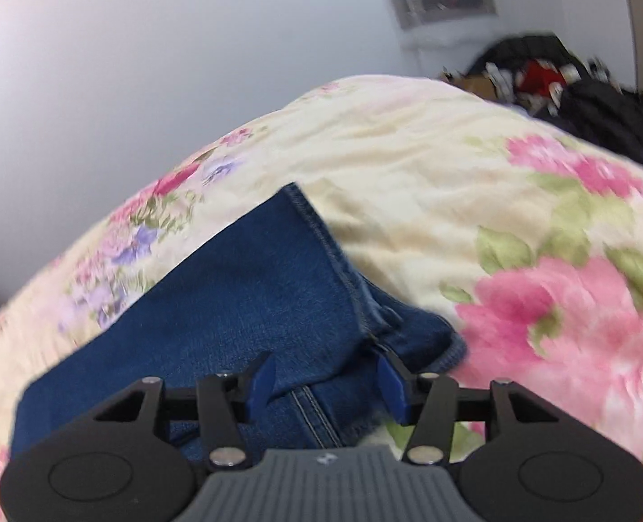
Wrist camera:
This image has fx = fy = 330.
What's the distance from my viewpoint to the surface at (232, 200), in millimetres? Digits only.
432
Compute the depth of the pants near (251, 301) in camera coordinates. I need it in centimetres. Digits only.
25.6
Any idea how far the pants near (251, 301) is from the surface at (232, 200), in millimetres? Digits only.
217
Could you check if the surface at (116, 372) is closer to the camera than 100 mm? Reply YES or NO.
NO
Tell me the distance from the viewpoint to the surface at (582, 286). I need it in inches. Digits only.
6.5
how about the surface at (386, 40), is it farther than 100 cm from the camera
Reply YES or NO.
YES
